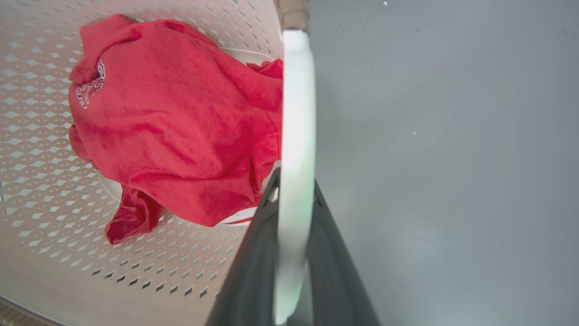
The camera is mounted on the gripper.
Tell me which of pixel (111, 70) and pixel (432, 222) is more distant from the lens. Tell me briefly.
Pixel (432, 222) is the more distant one.
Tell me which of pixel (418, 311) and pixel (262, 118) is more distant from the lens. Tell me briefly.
Pixel (418, 311) is the more distant one.
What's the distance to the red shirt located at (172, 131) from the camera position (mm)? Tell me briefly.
195 millimetres or so.
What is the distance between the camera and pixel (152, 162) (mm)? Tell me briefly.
It's 205 millimetres away.
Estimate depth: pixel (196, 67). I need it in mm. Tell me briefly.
Maybe 192 millimetres.
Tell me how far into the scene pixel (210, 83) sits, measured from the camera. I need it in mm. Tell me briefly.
It's 195 millimetres away.
